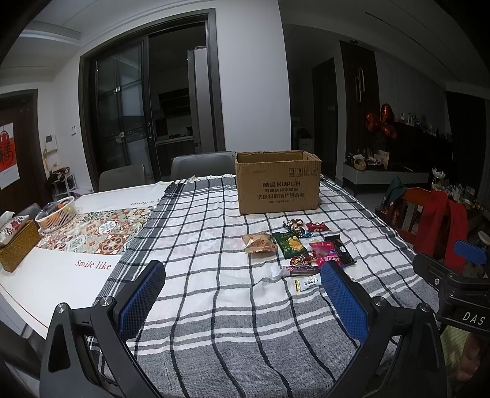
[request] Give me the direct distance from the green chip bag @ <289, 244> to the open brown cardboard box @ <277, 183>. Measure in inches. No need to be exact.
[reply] 7 inches
